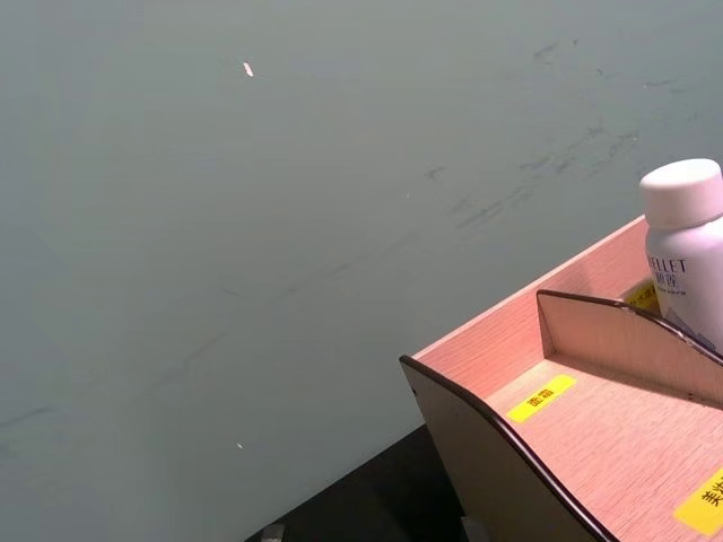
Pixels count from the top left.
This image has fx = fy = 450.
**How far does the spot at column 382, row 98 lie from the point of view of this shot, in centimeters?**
Depth: 36.9 centimeters.

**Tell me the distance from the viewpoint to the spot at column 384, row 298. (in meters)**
Roughly 0.403 meters from the viewpoint.

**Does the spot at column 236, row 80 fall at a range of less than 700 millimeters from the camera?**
Yes

